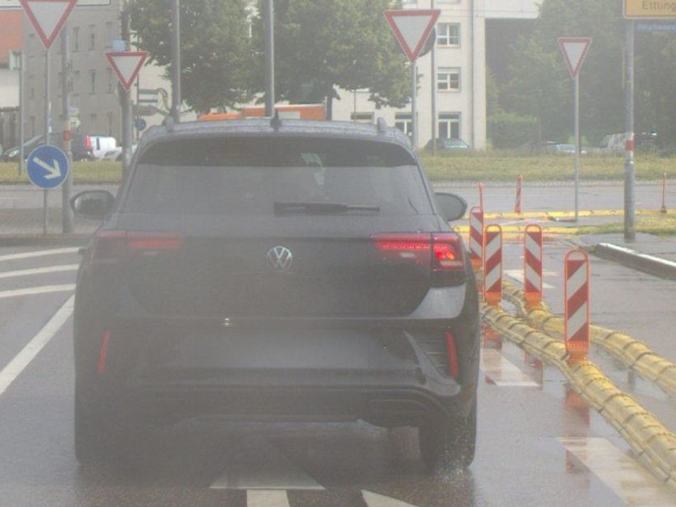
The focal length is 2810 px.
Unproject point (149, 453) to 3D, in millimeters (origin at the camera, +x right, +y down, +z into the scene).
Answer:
(-775, 817, 11611)

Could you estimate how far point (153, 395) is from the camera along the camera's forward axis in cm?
1158

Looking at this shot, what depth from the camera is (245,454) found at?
11.6 meters

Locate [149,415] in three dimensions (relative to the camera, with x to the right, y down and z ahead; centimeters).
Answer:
(-78, 66, 1157)

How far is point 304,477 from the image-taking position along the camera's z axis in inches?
464

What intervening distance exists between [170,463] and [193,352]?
60 cm

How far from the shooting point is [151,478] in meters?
11.7

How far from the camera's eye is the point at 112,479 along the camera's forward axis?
38.4 feet

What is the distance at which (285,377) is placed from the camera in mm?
11584

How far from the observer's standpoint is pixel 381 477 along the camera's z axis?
1182cm

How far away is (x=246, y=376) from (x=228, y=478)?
0.48m

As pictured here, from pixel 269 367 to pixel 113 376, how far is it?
2.19 ft

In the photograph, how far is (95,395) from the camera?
11610 millimetres

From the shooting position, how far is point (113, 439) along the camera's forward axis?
11.6 m

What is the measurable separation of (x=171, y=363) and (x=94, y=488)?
1.98 feet

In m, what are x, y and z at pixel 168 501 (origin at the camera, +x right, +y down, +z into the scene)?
(-0.69, 1.01, 11.53)

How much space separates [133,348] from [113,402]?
312 mm
